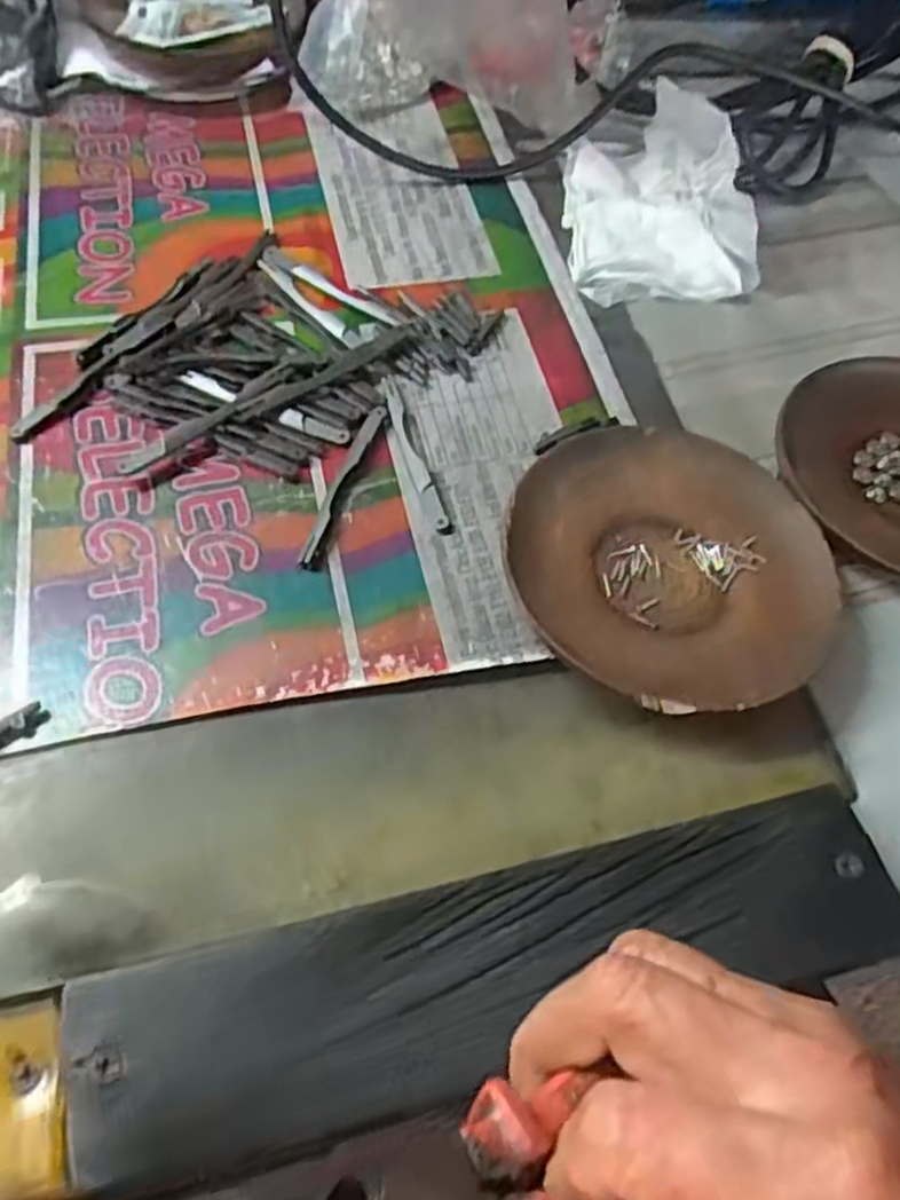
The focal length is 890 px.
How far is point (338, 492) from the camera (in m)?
0.329
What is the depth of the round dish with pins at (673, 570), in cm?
31.1
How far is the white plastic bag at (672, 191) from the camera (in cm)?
42.6
